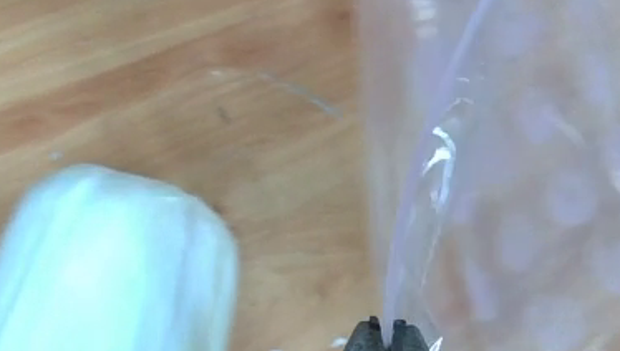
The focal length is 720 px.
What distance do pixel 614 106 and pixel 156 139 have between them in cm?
21.9

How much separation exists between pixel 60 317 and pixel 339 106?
0.152m

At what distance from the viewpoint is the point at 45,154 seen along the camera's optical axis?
0.278m

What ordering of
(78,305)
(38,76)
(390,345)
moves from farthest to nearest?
1. (38,76)
2. (78,305)
3. (390,345)

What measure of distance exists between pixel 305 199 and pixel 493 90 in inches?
4.13

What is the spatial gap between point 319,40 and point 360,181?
6.2 cm

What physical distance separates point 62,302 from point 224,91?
0.404 ft

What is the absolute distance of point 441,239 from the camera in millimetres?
312

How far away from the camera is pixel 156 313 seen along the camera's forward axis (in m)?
0.210

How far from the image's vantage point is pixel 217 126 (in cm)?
29.6

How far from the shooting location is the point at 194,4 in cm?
30.3

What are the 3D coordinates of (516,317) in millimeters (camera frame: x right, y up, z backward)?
(94, -64, -314)

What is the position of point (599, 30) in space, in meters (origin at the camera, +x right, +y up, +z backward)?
(0.145, 0.073, -0.353)

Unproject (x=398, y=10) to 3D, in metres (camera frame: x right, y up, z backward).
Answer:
(0.040, 0.073, -0.327)

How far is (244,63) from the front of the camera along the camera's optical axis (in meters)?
0.304

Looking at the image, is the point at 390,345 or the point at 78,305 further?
the point at 78,305

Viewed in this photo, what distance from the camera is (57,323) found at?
20.1 cm

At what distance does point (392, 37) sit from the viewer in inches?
12.73

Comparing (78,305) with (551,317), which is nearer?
(78,305)

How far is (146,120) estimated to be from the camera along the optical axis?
0.290m

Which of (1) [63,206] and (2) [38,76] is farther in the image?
(2) [38,76]

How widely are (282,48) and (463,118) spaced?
0.086m

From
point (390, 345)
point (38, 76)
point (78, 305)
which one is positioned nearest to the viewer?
point (390, 345)
